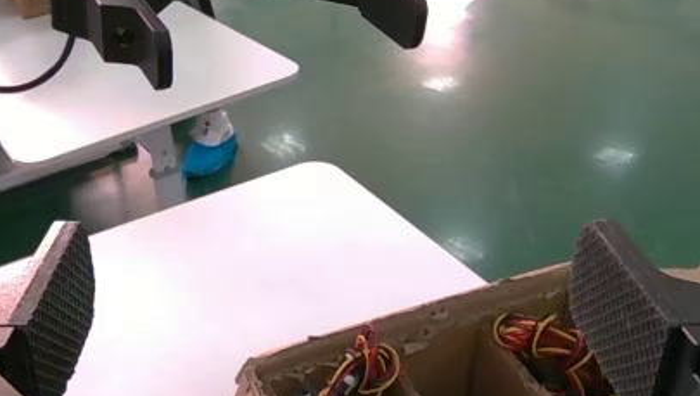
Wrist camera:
Prompt: Hey, which is nearer the camera, pixel x=528, y=33 or the white tabletop at x=216, y=301?
Response: Of pixel x=528, y=33 and the white tabletop at x=216, y=301, the one in front from the camera's view is the white tabletop at x=216, y=301.

Prompt: Tell me how far into the scene pixel x=488, y=118 sits, measured from the camera. Roughly is fine.
Response: The depth of pixel x=488, y=118 is 2.5 metres.

Prompt: Is pixel x=296, y=49 set back farther from the camera than pixel x=405, y=315? (Y/N)
Response: Y

